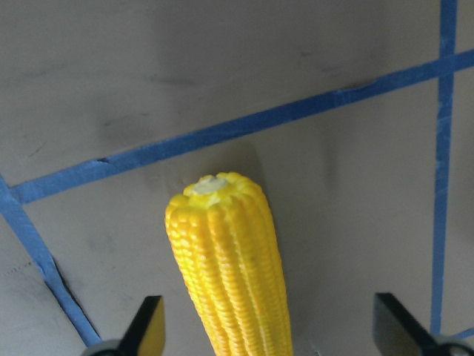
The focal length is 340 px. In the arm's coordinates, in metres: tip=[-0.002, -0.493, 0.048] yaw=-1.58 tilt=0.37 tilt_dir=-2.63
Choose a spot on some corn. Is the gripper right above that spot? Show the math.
Corn: at (219, 222)
Going straight down, the gripper lands at: (262, 295)
Gap right in the image ≈ -0.019 m
Gap up in the image ≈ 0.042 m
Image right, in the arm's axes = (cos(yaw), sin(yaw)) = (cos(-1.58), sin(-1.58)) = (-0.009, -1.000)
Image up, in the arm's axes = (-sin(yaw), cos(yaw)) = (1.000, -0.009)
Move = gap right × image right + gap up × image up = -0.019 × (-0.009, -1.000) + 0.042 × (1.000, -0.009) = (0.042, 0.019) m
Goal = tip + move = (-0.002, -0.493) + (0.042, 0.019) = (0.040, -0.474) m
Distance to move = √(0.042² + 0.019²) = 0.046 m
Lined up (within 0.02 m)? 0.046 ≥ 0.02, so no
